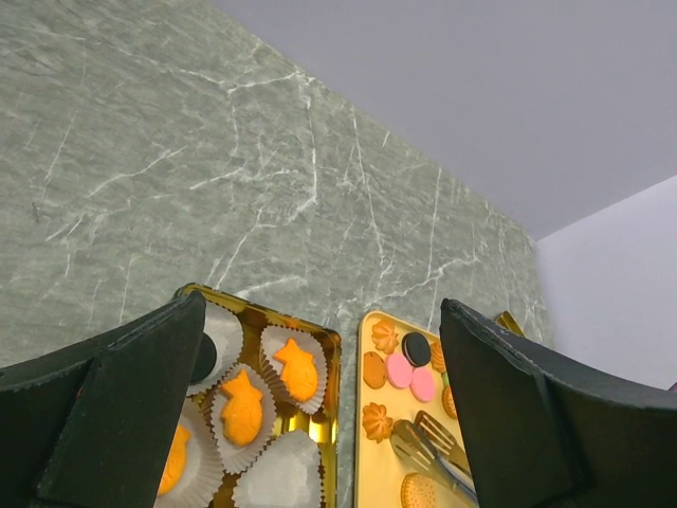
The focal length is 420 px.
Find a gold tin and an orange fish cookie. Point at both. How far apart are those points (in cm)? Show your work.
Gold tin: at (321, 425), depth ≈ 39.9 cm
Orange fish cookie: at (299, 373), depth ≈ 41.4 cm
Gap across the image ≈ 5.2 cm
Depth gap = 41.4 - 39.9 = 1.5 cm
Distance = sqrt(gap across the image^2 + depth gap^2) = sqrt(5.2^2 + 1.5^2) = 5.4 cm
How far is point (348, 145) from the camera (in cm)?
68.0
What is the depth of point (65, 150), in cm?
37.8
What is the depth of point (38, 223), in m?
0.34
